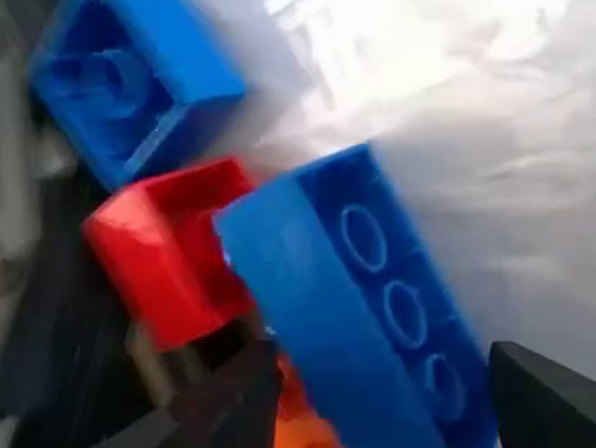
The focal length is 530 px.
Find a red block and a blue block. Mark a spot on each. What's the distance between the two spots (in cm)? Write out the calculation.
Red block: at (149, 229), depth ≈ 9.9 cm
Blue block: at (320, 241), depth ≈ 8.5 cm
Gap in the image plane ≈ 3.2 cm
Depth gap = 9.9 − 8.5 = 1.4 cm
Distance = √(gap in the image plane² + depth gap²) = √(3.2² + 1.4²) = 3.5 cm
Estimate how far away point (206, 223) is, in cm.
10.6
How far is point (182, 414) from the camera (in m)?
0.073
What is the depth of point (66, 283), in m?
0.109
